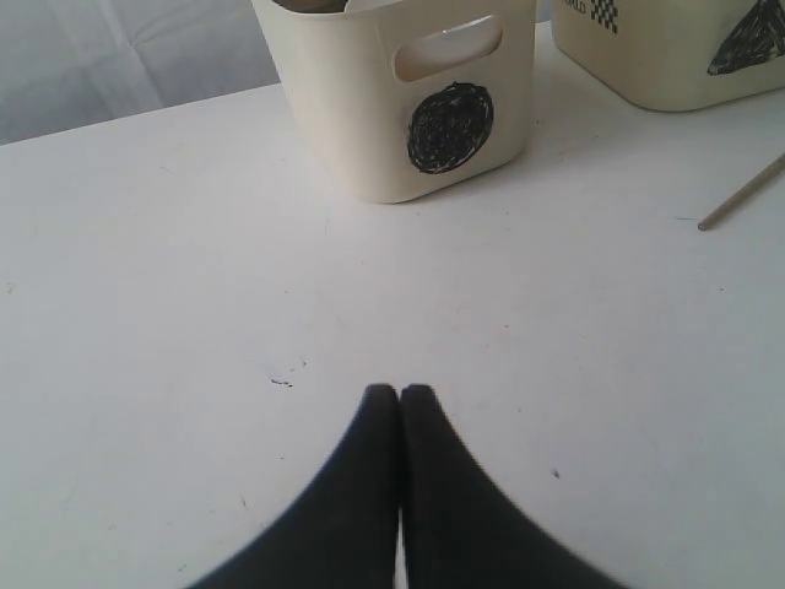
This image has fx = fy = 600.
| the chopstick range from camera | 40.8 centimetres. |
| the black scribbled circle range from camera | 43.0 centimetres. |
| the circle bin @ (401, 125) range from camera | 41.5 centimetres. |
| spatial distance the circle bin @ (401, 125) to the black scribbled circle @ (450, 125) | 3.8 centimetres. |
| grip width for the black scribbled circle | 6.8 centimetres. |
